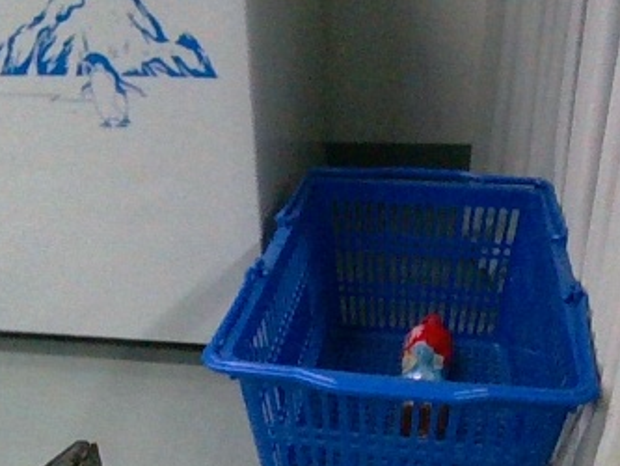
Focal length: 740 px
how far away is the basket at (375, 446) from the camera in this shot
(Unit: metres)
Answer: 0.64 m or so.
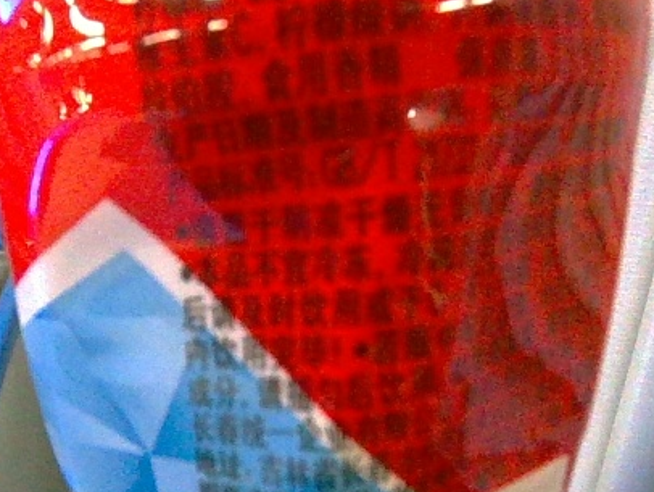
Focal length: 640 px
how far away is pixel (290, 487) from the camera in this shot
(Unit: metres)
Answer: 0.06 m or so.
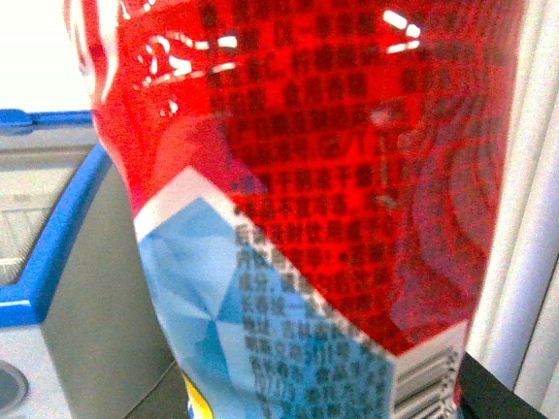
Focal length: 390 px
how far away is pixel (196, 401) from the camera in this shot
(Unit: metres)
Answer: 0.06 m or so.
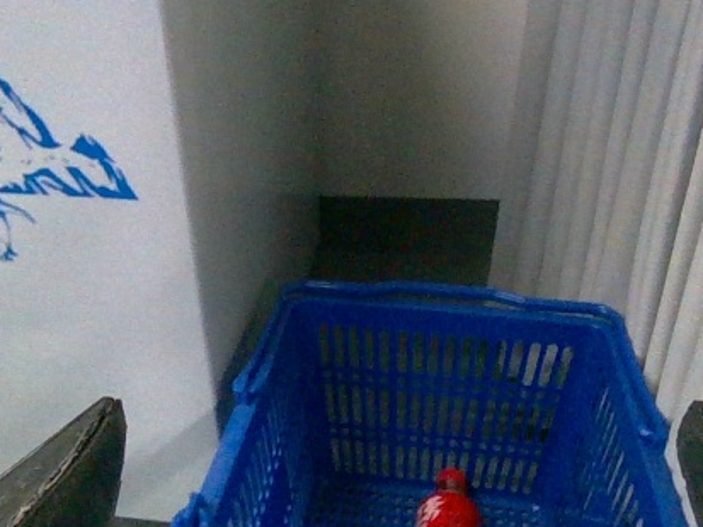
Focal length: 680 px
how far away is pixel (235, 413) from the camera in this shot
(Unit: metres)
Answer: 0.53 m or so.
